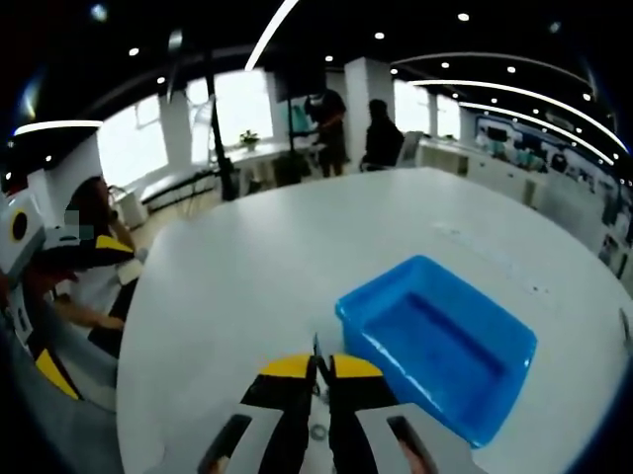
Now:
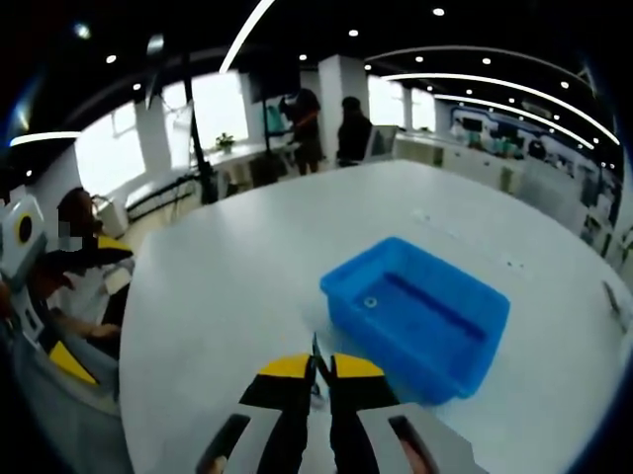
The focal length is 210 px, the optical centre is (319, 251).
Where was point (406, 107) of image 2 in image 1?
[432, 113]
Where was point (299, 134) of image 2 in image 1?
[324, 136]
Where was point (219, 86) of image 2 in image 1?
[244, 83]
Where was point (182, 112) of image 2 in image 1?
[203, 107]
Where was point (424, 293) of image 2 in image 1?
[447, 320]
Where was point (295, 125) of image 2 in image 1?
[320, 126]
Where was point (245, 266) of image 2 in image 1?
[258, 273]
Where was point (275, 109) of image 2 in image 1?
[300, 109]
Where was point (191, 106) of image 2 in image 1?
[212, 102]
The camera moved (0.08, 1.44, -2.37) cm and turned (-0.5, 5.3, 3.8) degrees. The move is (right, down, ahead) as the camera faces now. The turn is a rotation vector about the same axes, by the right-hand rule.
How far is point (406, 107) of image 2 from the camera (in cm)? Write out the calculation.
Same point in image 1: (432, 113)
Lens distortion: too large to triangulate
Estimated depth ≈ 432.2 cm
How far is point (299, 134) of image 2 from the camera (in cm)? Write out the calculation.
Same point in image 1: (324, 136)
Lens distortion: too large to triangulate
Estimated depth ≈ 212.7 cm
